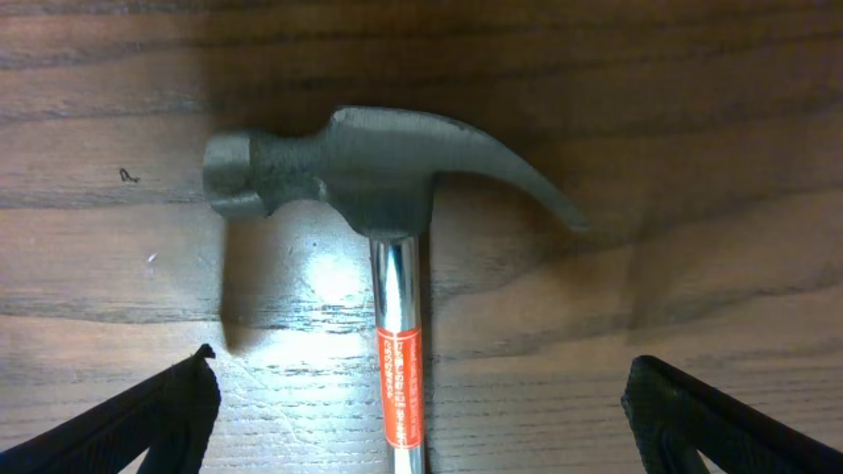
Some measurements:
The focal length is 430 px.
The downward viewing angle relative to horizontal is 65 degrees.
